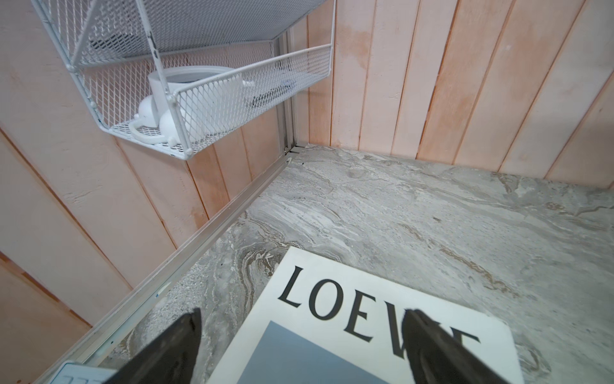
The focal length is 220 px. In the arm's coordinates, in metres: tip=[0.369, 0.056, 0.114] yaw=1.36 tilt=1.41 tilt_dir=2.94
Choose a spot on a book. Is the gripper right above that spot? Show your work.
Book: at (366, 299)
Going straight down, the gripper lands at: (307, 371)
Gap right in the image ≈ 0.047 m
Gap up in the image ≈ 0.044 m
Image right, in the arm's axes = (cos(yaw), sin(yaw)) = (cos(1.36), sin(1.36)) = (0.209, 0.978)
Image up, in the arm's axes = (-sin(yaw), cos(yaw)) = (-0.978, 0.209)
Move = gap right × image right + gap up × image up = 0.047 × (0.209, 0.978) + 0.044 × (-0.978, 0.209) = (-0.033, 0.055) m
New position = tip + move = (0.369, 0.056) + (-0.033, 0.055) = (0.336, 0.111) m
Length of the move = √((-0.033)² + 0.055²) = 0.064 m
Lined up (within 0.02 m)? 0.064 ≥ 0.02, so no
